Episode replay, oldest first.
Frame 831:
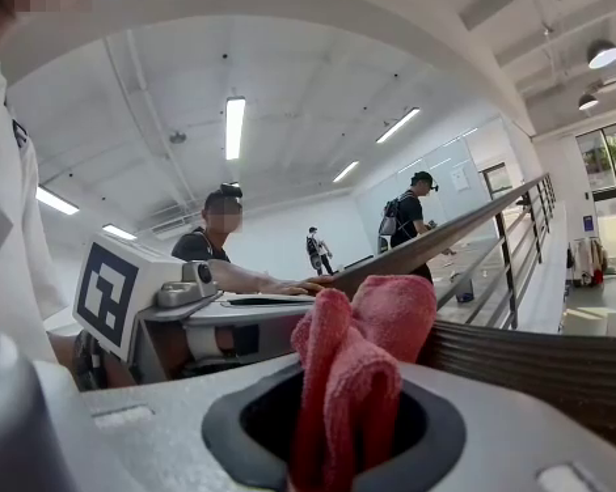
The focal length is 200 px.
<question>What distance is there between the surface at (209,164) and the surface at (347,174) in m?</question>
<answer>~3.95 m</answer>
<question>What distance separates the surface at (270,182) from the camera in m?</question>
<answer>~5.43 m</answer>
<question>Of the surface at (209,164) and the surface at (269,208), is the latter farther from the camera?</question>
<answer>Yep</answer>
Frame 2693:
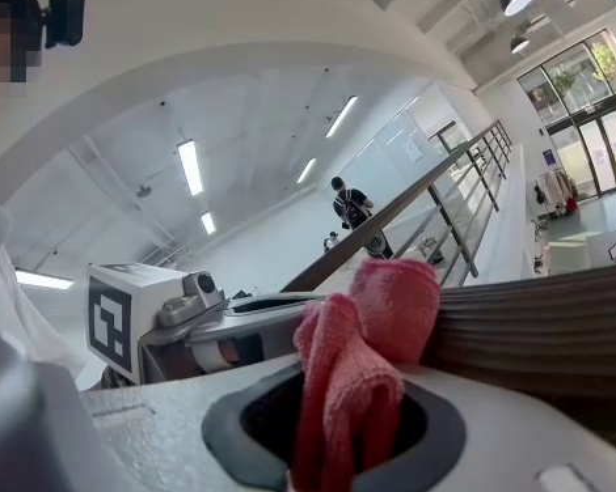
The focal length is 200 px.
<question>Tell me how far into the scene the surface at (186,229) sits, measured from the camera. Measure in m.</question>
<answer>~5.09 m</answer>
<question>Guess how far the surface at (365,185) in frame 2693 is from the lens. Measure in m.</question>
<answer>~5.41 m</answer>
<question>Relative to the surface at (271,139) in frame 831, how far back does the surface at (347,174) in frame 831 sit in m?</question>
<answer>~2.04 m</answer>
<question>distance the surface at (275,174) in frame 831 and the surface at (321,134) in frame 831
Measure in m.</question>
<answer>~1.77 m</answer>
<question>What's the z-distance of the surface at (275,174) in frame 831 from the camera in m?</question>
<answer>~5.47 m</answer>
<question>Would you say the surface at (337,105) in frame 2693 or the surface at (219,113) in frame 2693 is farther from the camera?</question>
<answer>The surface at (337,105) in frame 2693</answer>
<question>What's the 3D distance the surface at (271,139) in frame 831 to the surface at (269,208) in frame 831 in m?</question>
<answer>~1.94 m</answer>
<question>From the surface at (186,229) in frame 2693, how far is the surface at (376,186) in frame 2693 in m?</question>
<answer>~5.28 m</answer>
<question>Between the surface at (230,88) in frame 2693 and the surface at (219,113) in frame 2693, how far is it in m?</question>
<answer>~0.46 m</answer>
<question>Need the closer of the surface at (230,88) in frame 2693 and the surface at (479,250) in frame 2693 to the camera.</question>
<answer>The surface at (479,250) in frame 2693</answer>
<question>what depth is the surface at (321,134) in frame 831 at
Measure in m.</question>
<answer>~4.32 m</answer>
